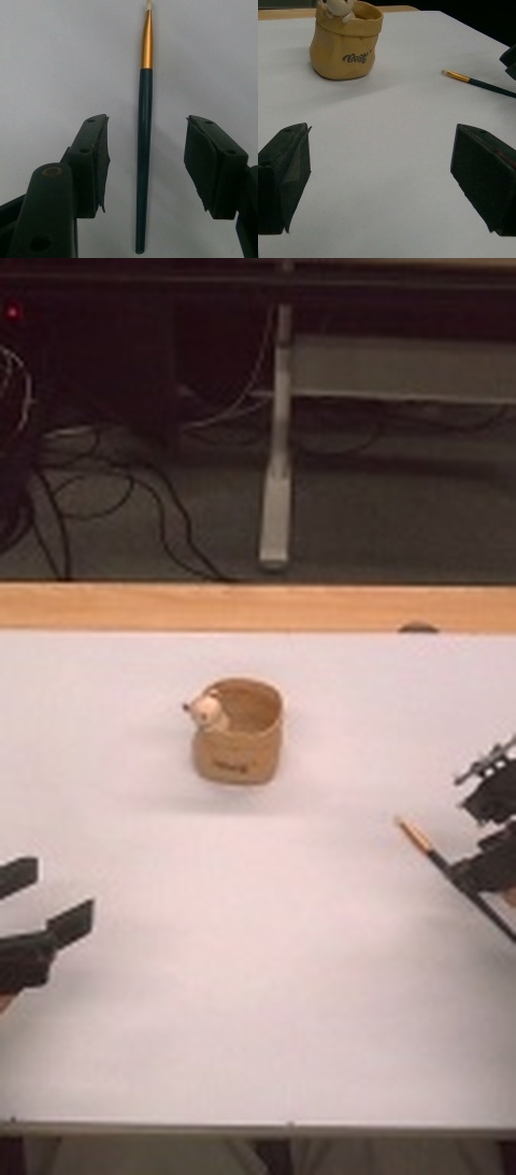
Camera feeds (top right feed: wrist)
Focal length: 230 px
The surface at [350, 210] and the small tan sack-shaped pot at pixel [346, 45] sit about 7.1 inches from each other.
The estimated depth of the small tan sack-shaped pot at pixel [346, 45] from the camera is 10.3 inches.
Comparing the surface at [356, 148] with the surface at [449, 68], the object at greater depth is the surface at [449, 68].
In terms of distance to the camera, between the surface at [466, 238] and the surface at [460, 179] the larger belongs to the surface at [466, 238].
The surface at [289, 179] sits 2.9 inches from the camera.
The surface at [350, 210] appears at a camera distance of 6.9 inches.
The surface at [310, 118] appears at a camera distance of 9.1 inches.
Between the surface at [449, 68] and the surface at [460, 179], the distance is 13.4 inches.
